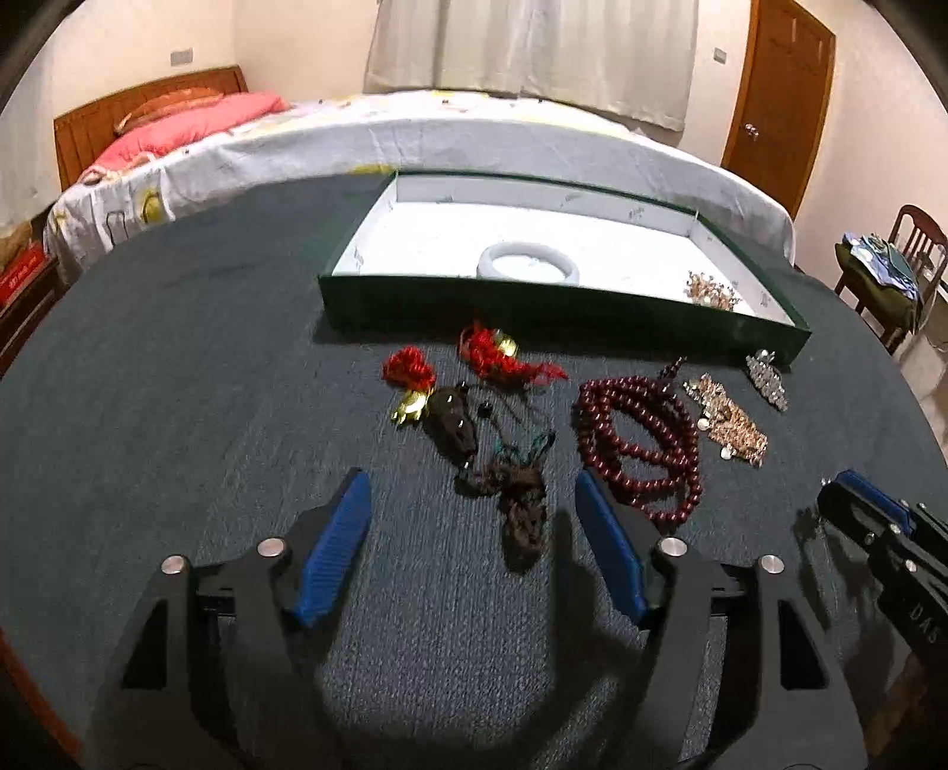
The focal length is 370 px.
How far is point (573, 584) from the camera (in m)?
0.108
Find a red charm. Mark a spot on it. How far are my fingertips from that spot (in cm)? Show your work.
Where the fingertips would meet: at (473, 478), depth ≈ 13.1 cm
Red charm: at (492, 365), depth ≈ 16.6 cm
Forward = object depth - fingertip depth = 16.6 - 13.1 = 3.5 cm
Right of the fingertips ≈ 0.8 cm
Down from the fingertips ≈ -4.3 cm
Distance = sqrt(forward^2 + right^2 + down^2) = sqrt(3.5^2 + 0.8^2 + (-4.3)^2) = 5.6 cm
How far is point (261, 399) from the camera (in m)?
0.151
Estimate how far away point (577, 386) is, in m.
0.171
